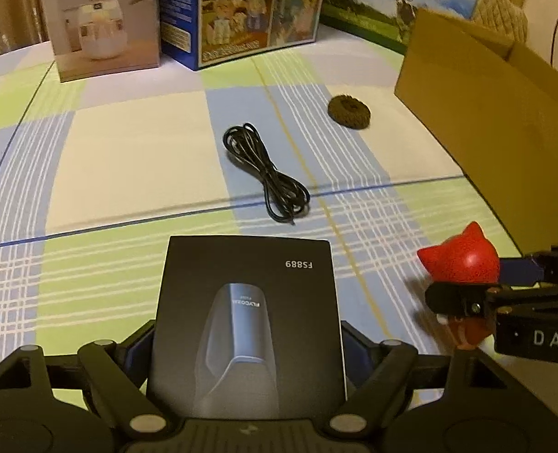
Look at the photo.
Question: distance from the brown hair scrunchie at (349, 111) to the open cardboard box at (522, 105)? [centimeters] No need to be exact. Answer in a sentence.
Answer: It's about 18cm.

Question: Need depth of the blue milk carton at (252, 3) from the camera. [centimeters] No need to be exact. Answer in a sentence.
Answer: I'd estimate 35cm.

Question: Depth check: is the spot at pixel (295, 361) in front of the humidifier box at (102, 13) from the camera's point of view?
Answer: Yes

